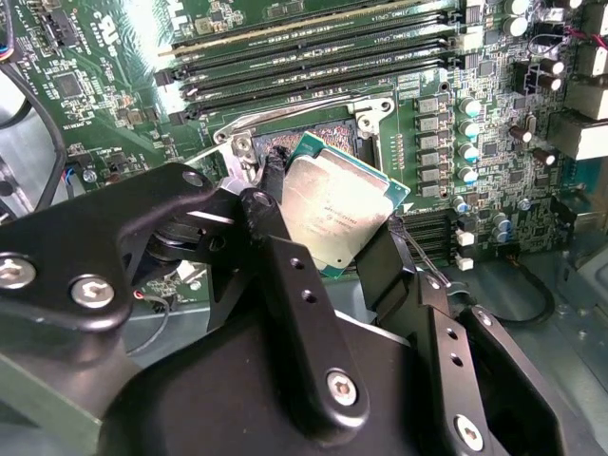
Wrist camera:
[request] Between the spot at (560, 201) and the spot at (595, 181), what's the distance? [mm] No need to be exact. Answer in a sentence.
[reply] I'd say 20mm.
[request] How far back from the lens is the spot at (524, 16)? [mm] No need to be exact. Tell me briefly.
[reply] Roughly 181mm from the viewpoint.
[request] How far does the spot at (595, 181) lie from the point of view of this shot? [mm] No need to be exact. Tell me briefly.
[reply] Roughly 214mm from the viewpoint.
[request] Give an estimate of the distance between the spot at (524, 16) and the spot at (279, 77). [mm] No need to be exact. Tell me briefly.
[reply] Best guess: 123mm.
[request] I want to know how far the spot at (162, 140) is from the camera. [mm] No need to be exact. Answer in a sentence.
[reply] It's 218mm away.
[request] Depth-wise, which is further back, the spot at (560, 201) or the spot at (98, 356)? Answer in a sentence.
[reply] That would be the spot at (560, 201).
